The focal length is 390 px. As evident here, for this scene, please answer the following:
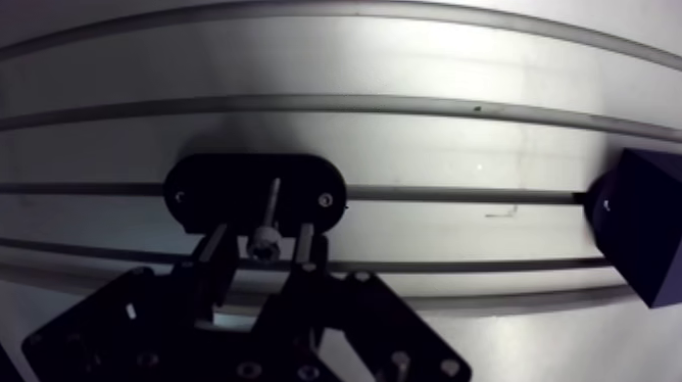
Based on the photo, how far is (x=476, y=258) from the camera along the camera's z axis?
234 mm

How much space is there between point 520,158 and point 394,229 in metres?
0.084

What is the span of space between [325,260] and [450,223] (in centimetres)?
10.3

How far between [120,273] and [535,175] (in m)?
0.284

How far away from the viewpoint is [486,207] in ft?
0.721

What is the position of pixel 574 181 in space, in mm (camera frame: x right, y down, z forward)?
(144, -7, 211)

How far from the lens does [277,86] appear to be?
194 mm

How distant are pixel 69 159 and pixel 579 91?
0.315 m

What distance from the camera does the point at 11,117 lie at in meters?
0.198

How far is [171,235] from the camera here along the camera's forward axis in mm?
229

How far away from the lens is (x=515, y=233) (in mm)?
227

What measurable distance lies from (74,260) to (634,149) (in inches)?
15.82

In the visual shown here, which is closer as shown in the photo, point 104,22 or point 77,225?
point 104,22

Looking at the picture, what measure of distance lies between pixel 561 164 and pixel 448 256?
90mm

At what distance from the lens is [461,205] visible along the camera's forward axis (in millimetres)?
220

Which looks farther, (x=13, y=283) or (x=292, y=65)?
(x=13, y=283)

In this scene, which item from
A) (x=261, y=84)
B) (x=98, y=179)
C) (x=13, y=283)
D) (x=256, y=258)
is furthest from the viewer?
(x=13, y=283)

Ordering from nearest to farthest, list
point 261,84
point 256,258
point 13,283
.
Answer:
1. point 256,258
2. point 261,84
3. point 13,283

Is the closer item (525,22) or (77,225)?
(525,22)

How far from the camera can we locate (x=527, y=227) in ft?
0.738

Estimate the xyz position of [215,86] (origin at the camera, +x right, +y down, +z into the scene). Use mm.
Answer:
(-66, -55, 194)

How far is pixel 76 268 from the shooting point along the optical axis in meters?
0.246

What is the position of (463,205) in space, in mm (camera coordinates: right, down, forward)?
(71, 8, 220)
